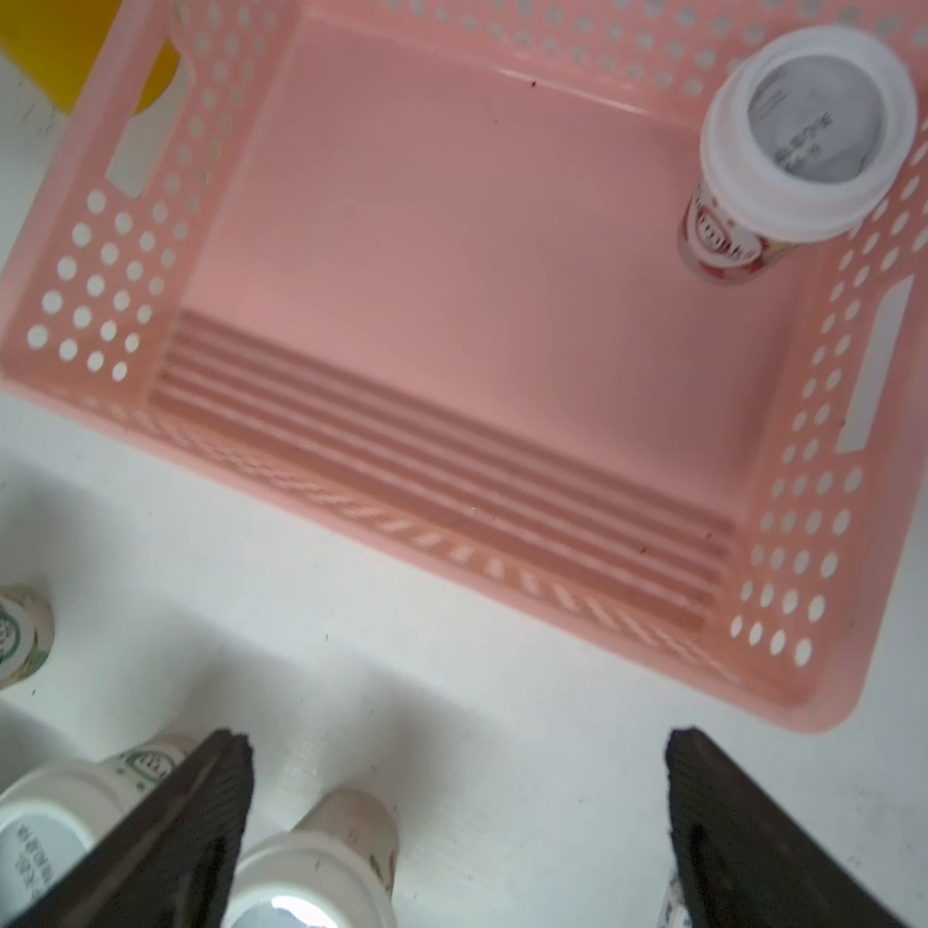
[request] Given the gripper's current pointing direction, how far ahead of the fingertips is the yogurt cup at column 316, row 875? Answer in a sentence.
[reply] The approach-axis offset between the TCP and the yogurt cup at column 316, row 875 is 40 millimeters.
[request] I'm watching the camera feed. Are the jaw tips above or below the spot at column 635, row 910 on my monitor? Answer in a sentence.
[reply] The jaw tips appear above the spot at column 635, row 910 in the picture.
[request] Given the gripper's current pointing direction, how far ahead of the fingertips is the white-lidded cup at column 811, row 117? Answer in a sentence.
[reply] The approach-axis offset between the TCP and the white-lidded cup at column 811, row 117 is 170 millimeters.
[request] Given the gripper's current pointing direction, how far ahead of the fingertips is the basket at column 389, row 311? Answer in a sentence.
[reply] The approach-axis offset between the TCP and the basket at column 389, row 311 is 220 millimeters.
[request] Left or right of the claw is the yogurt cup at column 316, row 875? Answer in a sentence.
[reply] Aligning the TCP with the yogurt cup at column 316, row 875 requires a shift to the left.
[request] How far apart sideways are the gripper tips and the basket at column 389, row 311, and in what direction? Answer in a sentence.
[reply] The arm's lateral step to align the jaws with the basket at column 389, row 311 is 31 millimeters to the left.
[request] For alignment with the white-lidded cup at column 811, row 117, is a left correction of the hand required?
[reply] no
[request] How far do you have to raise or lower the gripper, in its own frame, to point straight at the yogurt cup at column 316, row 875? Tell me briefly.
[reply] Move the gripper 115 millimeters down.
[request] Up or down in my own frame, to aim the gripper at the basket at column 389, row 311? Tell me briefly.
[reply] It's up.
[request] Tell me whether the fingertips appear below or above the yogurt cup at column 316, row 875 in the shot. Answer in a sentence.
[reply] The fingertips appear above the yogurt cup at column 316, row 875 in the shot.
